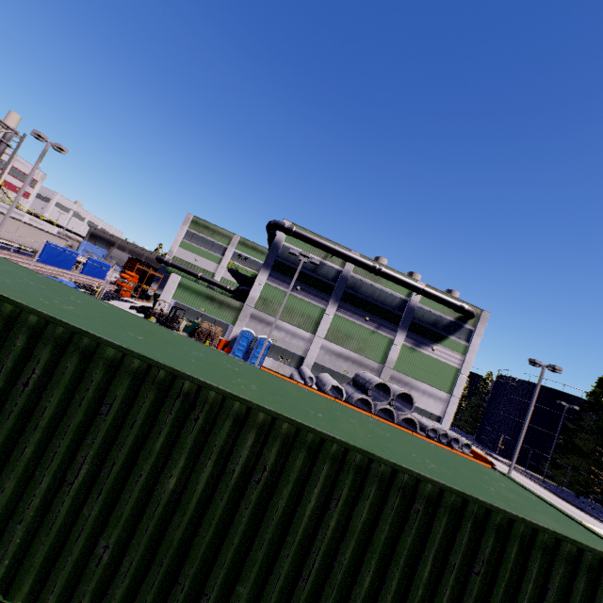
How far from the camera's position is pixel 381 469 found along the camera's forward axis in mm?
2846

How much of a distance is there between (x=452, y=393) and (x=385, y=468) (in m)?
34.1

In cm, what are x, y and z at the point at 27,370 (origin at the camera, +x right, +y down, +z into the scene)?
(-242, 61, 267)

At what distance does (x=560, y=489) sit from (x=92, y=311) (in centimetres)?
5294

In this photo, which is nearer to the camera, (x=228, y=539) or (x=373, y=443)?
(x=228, y=539)

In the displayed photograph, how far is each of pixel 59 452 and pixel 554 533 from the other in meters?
4.64

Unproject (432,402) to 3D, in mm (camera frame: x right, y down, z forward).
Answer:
(14018, 10802, 32156)

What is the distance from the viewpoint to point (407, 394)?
86.2ft

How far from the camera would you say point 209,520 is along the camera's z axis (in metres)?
2.67

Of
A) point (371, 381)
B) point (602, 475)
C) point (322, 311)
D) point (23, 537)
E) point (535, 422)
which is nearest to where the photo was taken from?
point (23, 537)

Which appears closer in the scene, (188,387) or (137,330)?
(188,387)

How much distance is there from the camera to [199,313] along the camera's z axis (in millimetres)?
31000

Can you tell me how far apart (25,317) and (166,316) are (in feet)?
95.0

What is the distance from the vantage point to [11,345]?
2.68 m

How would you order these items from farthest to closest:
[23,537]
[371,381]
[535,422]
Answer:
[535,422] > [371,381] > [23,537]

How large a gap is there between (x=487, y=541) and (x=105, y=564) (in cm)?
345

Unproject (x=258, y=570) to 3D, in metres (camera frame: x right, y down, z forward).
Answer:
(-0.38, 2.40, 2.70)

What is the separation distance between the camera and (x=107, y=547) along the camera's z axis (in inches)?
102

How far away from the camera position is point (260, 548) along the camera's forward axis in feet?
8.81

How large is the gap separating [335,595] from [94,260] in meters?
36.6

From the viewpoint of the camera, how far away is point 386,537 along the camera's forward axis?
2.80 m

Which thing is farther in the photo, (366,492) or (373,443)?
(373,443)

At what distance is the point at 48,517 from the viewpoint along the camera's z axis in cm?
258
